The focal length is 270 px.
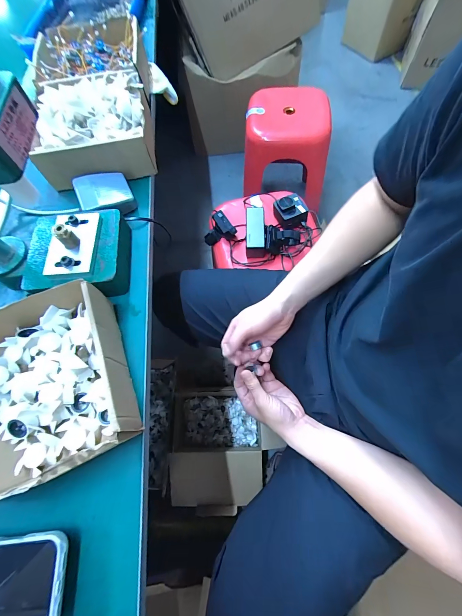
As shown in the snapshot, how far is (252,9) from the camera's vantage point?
105.8 centimetres

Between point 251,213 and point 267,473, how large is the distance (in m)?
0.79

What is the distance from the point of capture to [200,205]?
148.2cm

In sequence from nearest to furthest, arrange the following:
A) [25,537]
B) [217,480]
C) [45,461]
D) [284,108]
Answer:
[25,537] → [45,461] → [217,480] → [284,108]

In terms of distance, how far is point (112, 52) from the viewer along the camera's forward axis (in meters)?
0.56

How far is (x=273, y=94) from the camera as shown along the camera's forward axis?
0.97 m

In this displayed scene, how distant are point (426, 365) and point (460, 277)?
94 millimetres

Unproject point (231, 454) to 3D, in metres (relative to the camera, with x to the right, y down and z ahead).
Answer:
(0.003, 0.432, 0.774)

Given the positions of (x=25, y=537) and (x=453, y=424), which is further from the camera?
(x=25, y=537)

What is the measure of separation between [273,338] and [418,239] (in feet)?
0.84

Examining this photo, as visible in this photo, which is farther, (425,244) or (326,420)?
(326,420)

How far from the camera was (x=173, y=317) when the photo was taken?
2.000ft

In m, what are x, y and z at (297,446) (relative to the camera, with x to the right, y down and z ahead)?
(0.107, 0.221, 0.417)

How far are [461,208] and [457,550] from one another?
1.151 feet

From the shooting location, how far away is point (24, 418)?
299mm

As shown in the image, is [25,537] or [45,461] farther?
[45,461]

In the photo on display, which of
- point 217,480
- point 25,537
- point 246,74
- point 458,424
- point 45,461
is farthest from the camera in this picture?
point 246,74

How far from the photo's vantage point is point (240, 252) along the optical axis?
2.411 feet

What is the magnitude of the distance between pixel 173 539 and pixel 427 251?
1.03m

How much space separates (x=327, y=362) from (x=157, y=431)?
2.154 feet

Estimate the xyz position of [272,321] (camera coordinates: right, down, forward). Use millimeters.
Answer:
(69, 23, 430)

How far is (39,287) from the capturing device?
1.192 feet

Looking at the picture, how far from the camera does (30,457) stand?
30.2 centimetres
